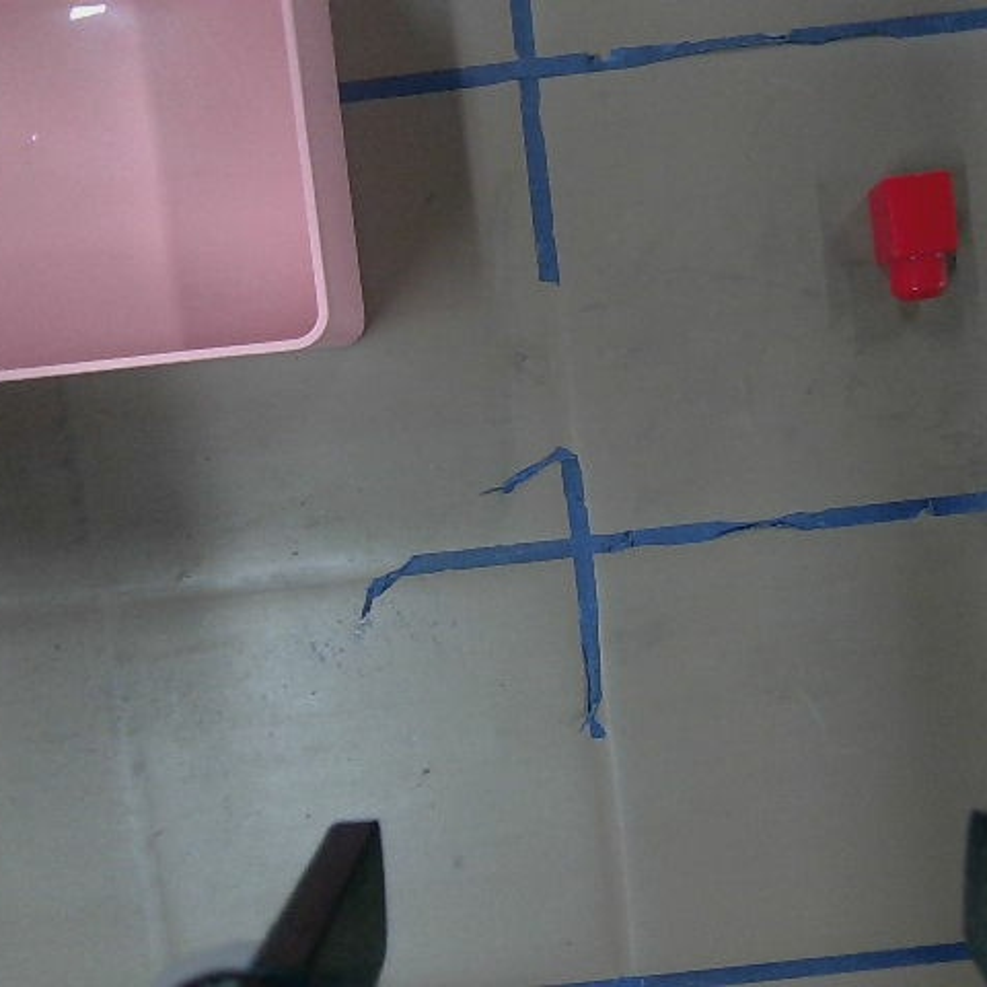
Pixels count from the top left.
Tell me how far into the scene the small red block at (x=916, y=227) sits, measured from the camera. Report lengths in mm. Approximately 446 millimetres.
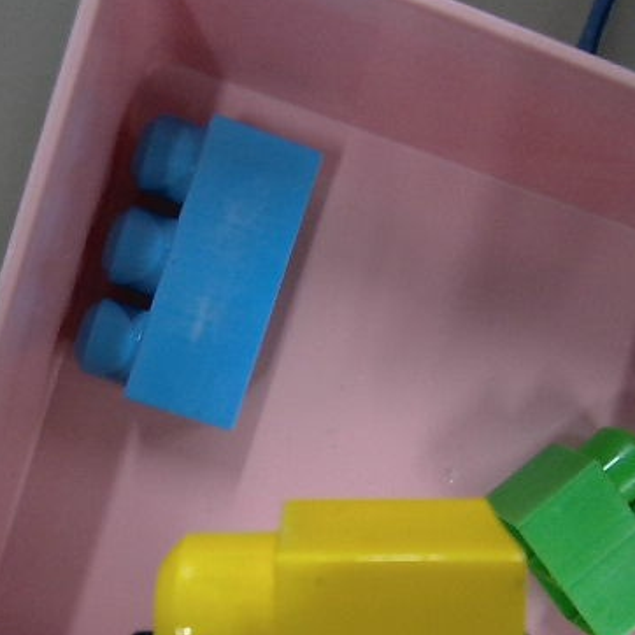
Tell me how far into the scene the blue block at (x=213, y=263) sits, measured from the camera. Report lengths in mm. Approximately 260 millimetres.
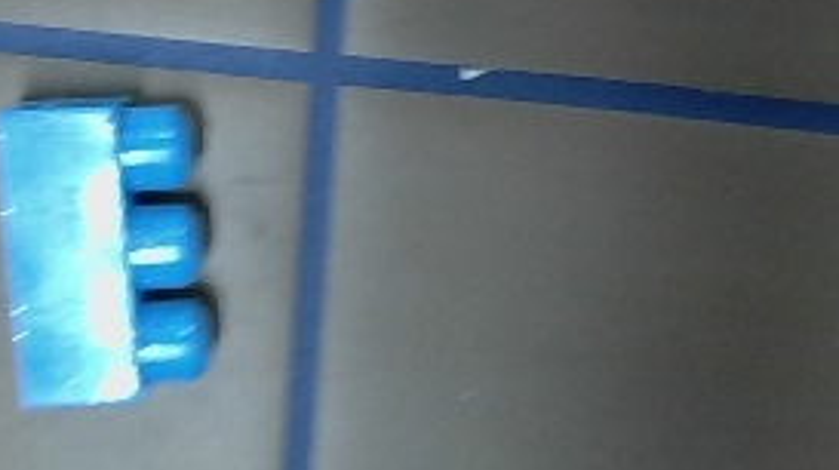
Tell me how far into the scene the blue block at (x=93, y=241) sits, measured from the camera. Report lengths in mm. Approximately 440 millimetres.
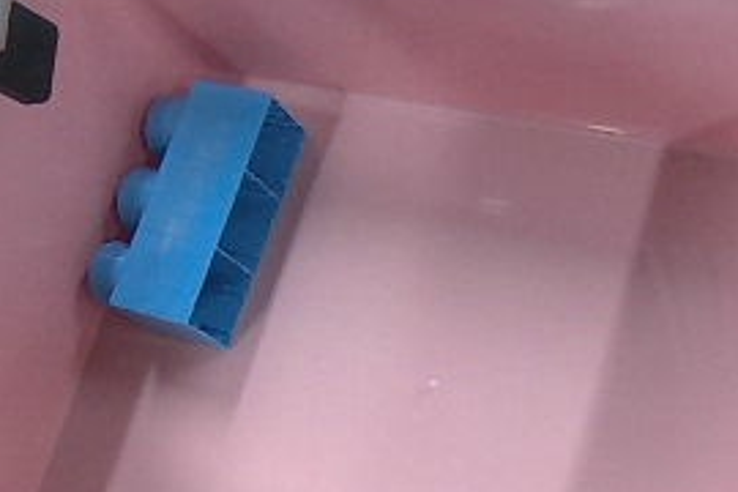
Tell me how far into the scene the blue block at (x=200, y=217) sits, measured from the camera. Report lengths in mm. Approximately 476 millimetres.
